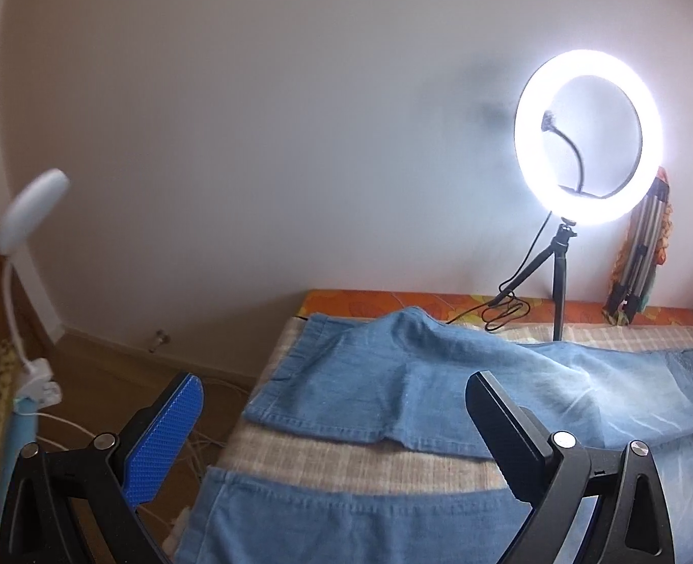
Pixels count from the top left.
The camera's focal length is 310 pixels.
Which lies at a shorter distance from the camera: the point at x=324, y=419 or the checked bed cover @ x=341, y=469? The checked bed cover @ x=341, y=469.
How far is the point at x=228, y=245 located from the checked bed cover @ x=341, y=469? 457 mm.
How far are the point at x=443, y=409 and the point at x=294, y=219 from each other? 384 mm.
